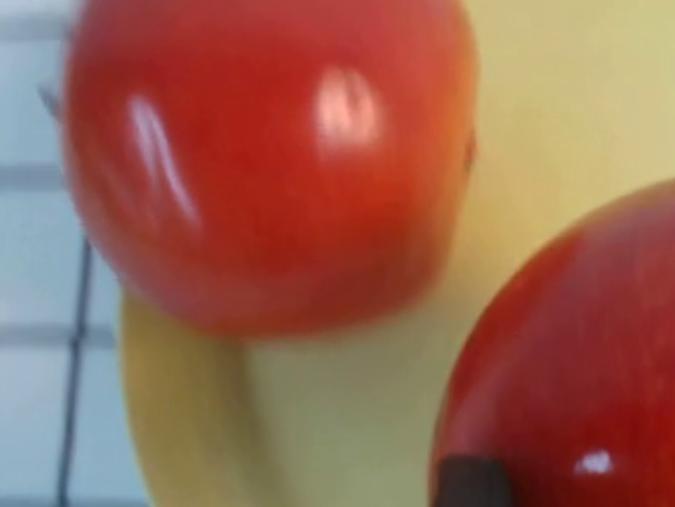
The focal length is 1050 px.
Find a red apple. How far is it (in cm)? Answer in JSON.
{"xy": [272, 68], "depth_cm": 17.0}
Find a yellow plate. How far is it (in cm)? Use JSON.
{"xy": [668, 33], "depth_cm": 23.7}
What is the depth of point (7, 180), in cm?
27.2
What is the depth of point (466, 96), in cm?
19.3
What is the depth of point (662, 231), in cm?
11.2
